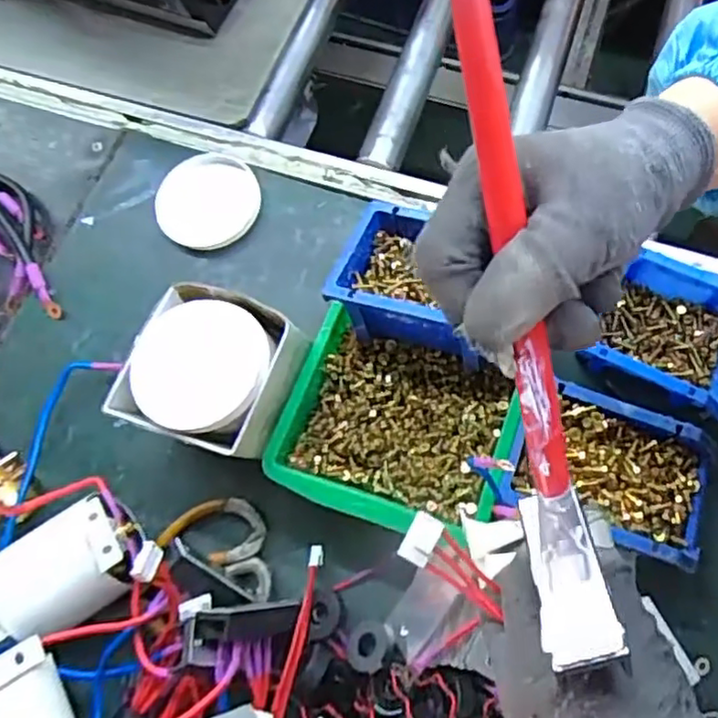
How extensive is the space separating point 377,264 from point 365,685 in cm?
31.9

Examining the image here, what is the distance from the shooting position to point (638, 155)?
0.211 m

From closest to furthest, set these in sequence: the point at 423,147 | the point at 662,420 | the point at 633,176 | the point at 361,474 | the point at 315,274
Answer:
the point at 633,176 → the point at 662,420 → the point at 361,474 → the point at 315,274 → the point at 423,147

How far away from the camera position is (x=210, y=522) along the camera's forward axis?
1.975 feet

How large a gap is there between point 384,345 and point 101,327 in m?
0.278

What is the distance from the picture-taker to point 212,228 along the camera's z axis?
645 millimetres

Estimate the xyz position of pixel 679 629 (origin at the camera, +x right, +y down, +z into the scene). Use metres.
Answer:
(0.256, 0.211, 0.511)

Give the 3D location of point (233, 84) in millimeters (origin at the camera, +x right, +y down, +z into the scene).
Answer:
(-141, -315, 712)

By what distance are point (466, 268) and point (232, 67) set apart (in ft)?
2.009

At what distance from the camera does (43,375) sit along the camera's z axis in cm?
66.0

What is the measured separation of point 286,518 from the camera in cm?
59.8

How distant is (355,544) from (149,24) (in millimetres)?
618

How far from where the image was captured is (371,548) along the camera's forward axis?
58.3 centimetres

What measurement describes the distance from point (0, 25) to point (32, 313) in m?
0.378

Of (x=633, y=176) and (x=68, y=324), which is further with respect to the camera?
(x=68, y=324)

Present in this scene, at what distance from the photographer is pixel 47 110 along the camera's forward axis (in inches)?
29.27

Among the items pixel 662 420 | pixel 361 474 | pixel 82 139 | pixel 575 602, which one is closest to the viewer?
pixel 575 602

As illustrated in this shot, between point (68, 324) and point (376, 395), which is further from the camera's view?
point (68, 324)

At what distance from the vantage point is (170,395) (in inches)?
20.20

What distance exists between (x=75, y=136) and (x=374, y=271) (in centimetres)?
40.8

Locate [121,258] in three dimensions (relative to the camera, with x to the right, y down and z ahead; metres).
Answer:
(-0.224, -0.107, 0.668)

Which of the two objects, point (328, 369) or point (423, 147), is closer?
point (328, 369)

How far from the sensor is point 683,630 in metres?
0.511
